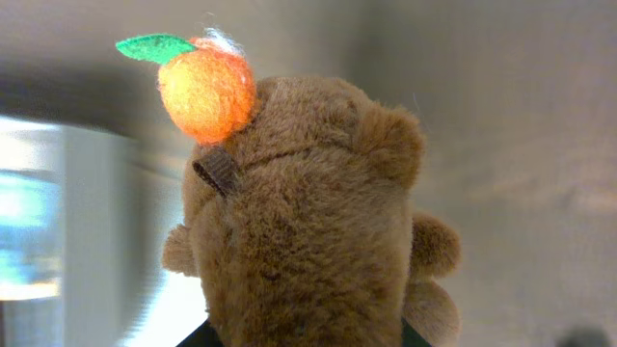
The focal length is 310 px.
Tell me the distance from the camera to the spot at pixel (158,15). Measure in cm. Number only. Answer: 27.5
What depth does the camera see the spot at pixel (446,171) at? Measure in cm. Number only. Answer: 29.2
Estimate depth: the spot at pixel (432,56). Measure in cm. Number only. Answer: 28.8
